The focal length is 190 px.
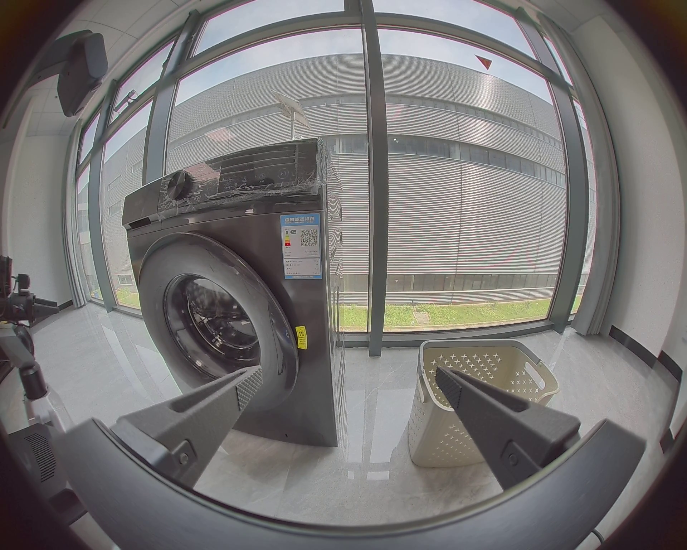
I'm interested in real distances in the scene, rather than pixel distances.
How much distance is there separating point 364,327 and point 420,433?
668mm

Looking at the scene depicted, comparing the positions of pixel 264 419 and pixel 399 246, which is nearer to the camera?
pixel 264 419

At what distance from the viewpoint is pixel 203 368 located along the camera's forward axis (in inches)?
16.73

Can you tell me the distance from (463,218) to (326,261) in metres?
0.863

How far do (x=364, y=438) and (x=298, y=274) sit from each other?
0.621 meters

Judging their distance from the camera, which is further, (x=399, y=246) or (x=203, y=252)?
(x=399, y=246)

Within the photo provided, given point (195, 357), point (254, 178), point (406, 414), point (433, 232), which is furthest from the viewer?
point (433, 232)

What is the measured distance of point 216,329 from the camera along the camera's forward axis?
48.8 cm

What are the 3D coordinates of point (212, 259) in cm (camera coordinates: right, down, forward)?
(-25.5, -2.9, 31.4)

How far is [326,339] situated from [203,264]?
0.291m

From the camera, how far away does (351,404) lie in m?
0.661

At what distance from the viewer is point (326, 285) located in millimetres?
321

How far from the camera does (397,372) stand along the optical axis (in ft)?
2.711

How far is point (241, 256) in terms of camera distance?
0.312 meters

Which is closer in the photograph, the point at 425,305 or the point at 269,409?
the point at 269,409

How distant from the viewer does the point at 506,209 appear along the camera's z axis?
0.799 metres

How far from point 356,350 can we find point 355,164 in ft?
3.237

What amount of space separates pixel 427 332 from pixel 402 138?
3.495 feet

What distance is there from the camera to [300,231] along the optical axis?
0.293m

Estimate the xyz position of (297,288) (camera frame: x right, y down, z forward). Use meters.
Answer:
(-0.083, 0.025, 0.322)

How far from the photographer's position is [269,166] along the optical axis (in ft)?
0.867

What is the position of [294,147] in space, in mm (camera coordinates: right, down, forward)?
(-80, -204, 260)

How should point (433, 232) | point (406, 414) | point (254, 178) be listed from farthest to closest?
point (433, 232) → point (406, 414) → point (254, 178)
